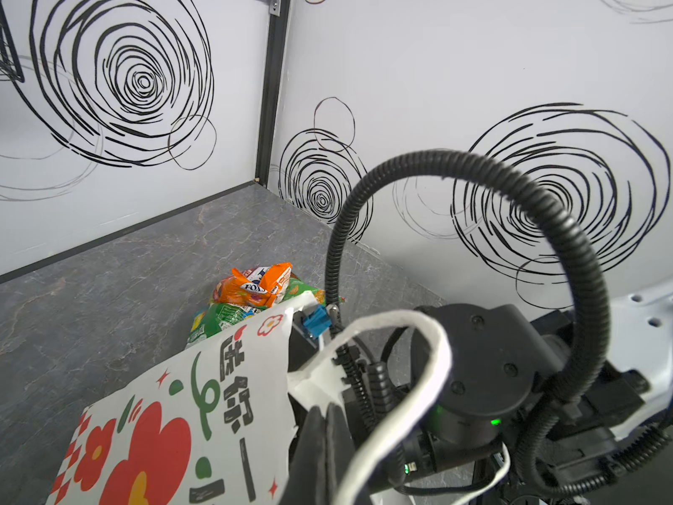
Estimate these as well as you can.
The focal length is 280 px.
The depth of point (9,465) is 275 mm.
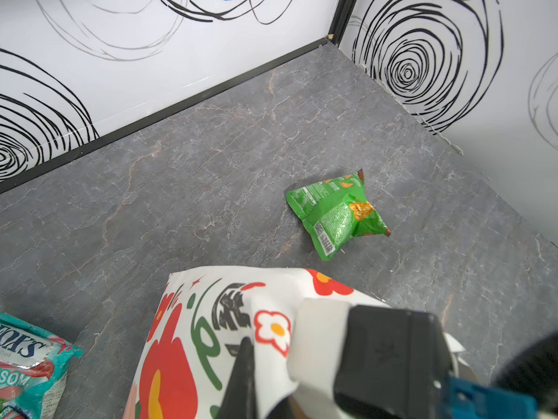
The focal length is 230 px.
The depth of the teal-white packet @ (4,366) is 209 mm.
